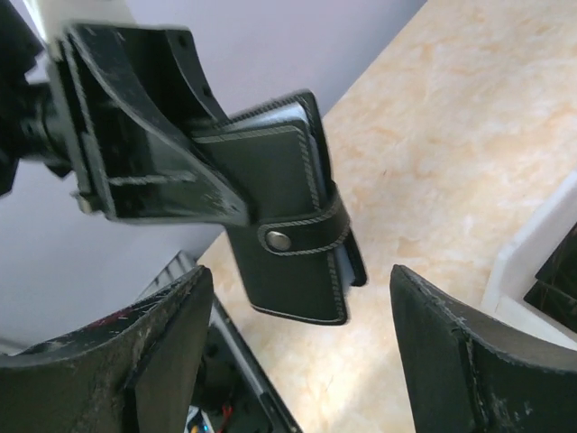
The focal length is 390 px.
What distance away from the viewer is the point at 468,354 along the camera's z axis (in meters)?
0.07

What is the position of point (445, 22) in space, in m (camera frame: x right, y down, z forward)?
(0.276, -0.341, 0.665)

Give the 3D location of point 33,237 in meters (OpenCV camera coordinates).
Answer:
(-0.399, 0.033, 0.632)

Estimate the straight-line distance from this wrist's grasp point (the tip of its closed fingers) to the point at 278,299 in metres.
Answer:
0.07

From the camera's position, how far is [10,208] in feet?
1.96

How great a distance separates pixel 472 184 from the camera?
18.59 inches

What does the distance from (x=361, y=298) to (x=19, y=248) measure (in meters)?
0.53

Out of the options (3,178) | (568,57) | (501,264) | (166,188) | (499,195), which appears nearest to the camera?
(166,188)

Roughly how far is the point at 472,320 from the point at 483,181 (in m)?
0.43

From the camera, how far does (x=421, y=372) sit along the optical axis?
0.10 meters

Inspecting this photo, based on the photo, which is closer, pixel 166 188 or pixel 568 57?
pixel 166 188

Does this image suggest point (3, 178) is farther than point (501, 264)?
No

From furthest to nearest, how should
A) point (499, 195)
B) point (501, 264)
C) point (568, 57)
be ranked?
point (568, 57) → point (499, 195) → point (501, 264)

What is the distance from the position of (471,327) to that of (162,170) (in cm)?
17.0

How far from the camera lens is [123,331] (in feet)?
0.28

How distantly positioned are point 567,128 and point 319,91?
1.445 ft

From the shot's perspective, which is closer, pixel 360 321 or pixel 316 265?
pixel 316 265

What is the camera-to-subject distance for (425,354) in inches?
4.01

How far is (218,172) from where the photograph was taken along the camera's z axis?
19.3 cm

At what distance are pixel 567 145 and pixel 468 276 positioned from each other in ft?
0.63

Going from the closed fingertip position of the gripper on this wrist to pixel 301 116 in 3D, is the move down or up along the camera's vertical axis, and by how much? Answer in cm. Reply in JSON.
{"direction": "up", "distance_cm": 6.6}

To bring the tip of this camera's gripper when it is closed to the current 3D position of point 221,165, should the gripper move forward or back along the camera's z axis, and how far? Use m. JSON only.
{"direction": "forward", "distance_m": 0.044}

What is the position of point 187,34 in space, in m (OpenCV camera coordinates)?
(-0.060, -0.108, 0.235)

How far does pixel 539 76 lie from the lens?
495 millimetres

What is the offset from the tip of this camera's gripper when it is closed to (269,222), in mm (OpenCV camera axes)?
(-14, -19, 41)

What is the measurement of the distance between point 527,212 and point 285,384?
350 mm

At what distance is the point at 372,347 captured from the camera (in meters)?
0.44
